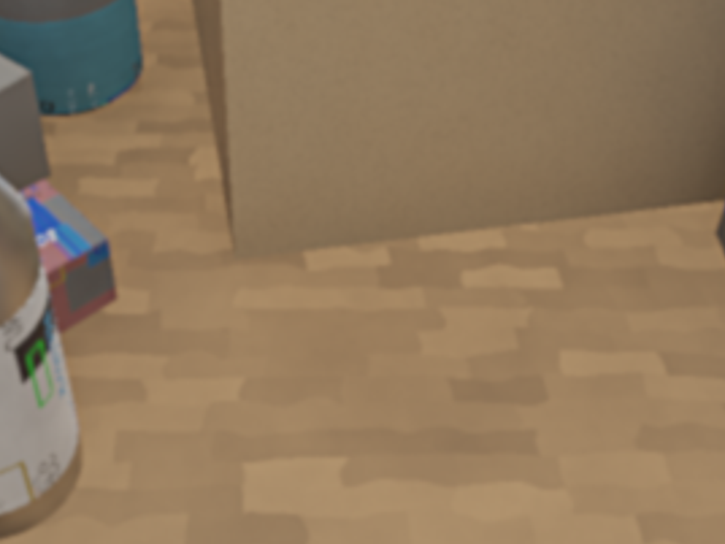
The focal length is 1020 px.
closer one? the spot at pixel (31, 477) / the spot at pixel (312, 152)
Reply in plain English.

The spot at pixel (31, 477) is in front.

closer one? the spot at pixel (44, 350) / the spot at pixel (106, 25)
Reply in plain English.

The spot at pixel (44, 350) is in front.

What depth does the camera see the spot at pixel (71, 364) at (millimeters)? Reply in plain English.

About 399 mm from the camera.

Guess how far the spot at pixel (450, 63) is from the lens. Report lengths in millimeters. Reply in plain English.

389 mm, roughly.

